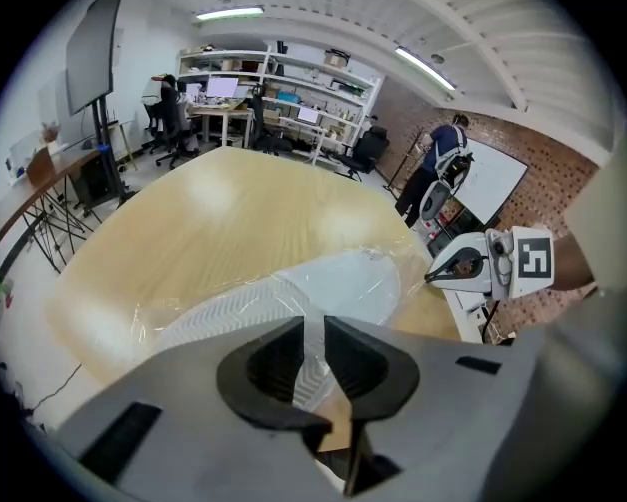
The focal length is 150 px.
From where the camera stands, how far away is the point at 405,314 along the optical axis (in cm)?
18.7

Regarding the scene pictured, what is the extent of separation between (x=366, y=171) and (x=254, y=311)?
8.674ft

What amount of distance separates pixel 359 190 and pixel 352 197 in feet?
0.27

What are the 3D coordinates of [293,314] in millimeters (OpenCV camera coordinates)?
(-20, 64, 146)

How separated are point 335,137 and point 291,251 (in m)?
3.24

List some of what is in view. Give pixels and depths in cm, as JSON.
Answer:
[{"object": "ribbed sole", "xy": [240, 310], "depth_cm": 13.2}]

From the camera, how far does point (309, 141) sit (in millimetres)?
2767

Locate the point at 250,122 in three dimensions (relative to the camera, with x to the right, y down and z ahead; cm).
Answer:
(-117.1, -237.6, 214.2)

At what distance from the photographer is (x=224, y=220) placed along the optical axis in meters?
0.20

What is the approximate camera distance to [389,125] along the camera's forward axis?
3712mm

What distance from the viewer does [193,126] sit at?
1317mm

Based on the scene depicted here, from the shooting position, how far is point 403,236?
333 mm

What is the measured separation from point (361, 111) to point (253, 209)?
3.32 meters

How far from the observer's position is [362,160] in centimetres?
224.9

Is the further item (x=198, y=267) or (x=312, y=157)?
(x=312, y=157)

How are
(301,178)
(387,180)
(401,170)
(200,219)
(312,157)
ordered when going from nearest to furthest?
1. (200,219)
2. (301,178)
3. (312,157)
4. (401,170)
5. (387,180)

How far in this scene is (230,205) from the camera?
8.88 inches

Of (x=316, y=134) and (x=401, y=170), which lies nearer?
(x=316, y=134)
